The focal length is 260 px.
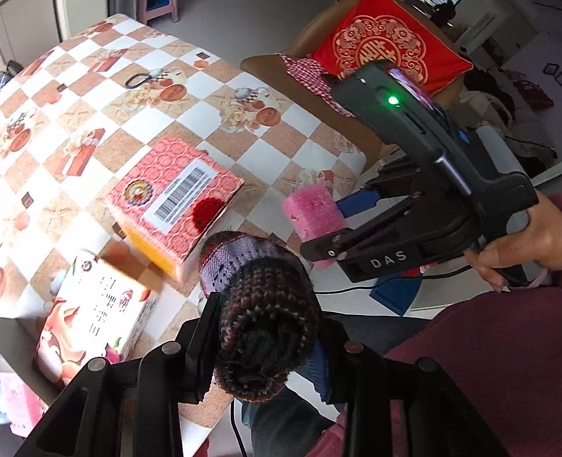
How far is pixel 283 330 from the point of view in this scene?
83 mm

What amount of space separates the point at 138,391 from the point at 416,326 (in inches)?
12.05

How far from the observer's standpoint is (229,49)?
4.219ft

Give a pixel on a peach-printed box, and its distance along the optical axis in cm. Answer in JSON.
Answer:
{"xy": [98, 317], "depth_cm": 18.6}

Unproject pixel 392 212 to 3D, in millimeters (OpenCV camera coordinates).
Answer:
(70, -10, 148)

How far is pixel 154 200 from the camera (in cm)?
16.2

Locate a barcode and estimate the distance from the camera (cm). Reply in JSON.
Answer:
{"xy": [177, 197], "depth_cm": 16.9}

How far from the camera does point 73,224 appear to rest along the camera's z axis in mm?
256

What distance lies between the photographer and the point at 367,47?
0.61 m

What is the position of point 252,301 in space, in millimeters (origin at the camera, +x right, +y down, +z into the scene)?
(-10, 24, 83)

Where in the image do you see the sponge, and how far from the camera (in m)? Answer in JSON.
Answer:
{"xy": [311, 212], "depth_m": 0.224}

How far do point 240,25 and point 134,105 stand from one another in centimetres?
168.3

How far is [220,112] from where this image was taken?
1.298ft

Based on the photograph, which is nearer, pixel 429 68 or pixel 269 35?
pixel 429 68

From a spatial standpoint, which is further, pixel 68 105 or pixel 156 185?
pixel 68 105

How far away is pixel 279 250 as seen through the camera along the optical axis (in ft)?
0.39

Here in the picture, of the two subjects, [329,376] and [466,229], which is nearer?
[329,376]

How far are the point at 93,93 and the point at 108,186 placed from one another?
21.4 cm

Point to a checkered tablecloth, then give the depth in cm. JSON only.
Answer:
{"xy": [102, 90], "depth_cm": 32.7}

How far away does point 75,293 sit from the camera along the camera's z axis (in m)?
0.18

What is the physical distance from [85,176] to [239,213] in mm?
237

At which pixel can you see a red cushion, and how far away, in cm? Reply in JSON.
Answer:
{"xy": [388, 44], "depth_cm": 57.4}
